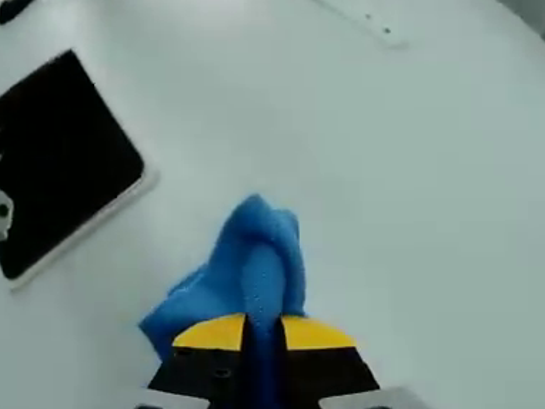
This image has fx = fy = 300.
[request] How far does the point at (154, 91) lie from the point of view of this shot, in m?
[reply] 0.249 m
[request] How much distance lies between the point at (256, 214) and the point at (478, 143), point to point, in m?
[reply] 0.285 m
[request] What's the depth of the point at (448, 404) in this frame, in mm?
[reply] 169 mm
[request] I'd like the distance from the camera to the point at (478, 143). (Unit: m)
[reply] 0.268 m
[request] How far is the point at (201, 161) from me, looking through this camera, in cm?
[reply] 22.6 cm
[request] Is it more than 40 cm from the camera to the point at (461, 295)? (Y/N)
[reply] N
